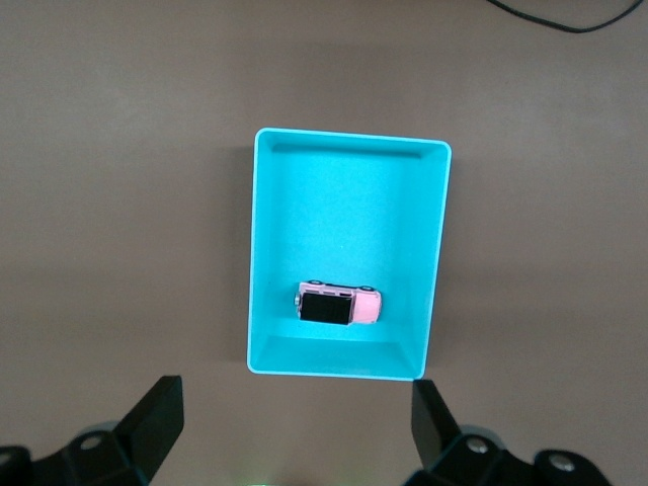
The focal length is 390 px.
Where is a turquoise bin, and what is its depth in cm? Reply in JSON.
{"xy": [349, 207], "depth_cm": 58.9}
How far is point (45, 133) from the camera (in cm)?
56.5
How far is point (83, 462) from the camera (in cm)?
9.8
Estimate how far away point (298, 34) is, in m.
0.549
